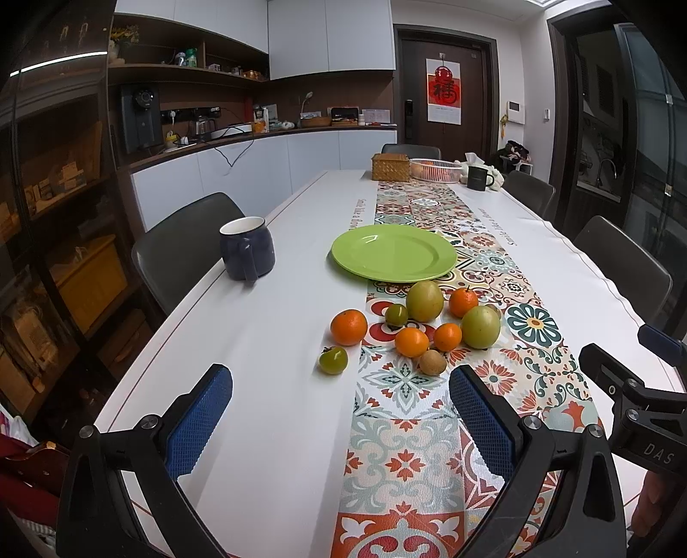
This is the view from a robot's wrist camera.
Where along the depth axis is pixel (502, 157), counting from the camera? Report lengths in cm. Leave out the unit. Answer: 180.9
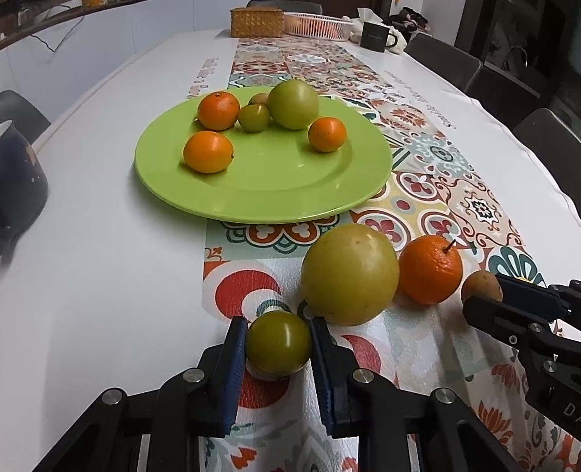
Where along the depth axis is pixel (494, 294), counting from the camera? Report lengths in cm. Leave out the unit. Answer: 12.6
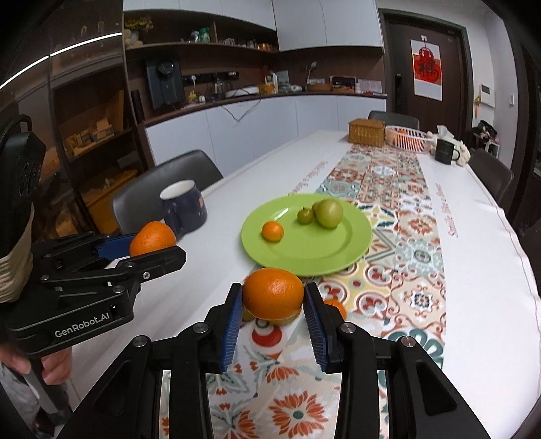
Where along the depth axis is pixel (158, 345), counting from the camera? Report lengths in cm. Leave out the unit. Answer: 6.4
